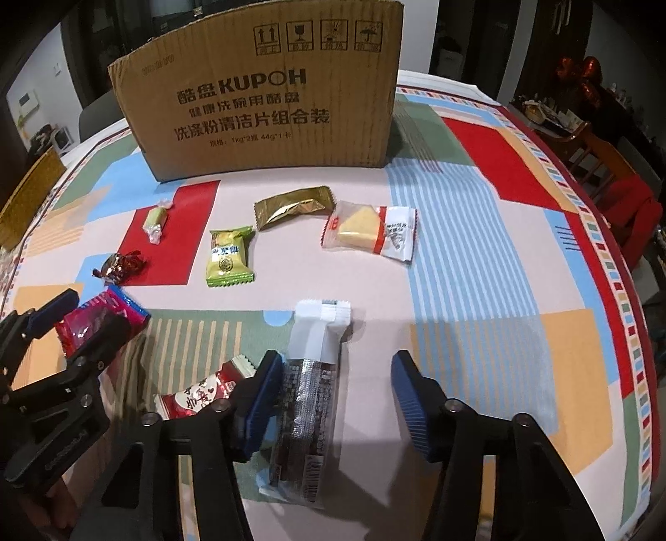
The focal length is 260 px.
**Find the depth of the white packet at [385, 232]. Tell me briefly.**
The estimated depth of the white packet at [385, 232] from the camera is 15.9 centimeters.

**Quick one: depth of the copper-coloured snack wrapper at [278, 207]? Tell me briefly.**
From the viewpoint of this photo, the copper-coloured snack wrapper at [278, 207] is 17.3 centimeters away.

**What's the depth to the cardboard box at [281, 83]? Tell me briefly.**
The camera is separated from the cardboard box at [281, 83] by 13.4 centimeters.

**How long is the white packet at [385, 232] at its longest point? Tell me briefly.**
Measured along its longest side, the white packet at [385, 232] is about 5.9 centimeters.

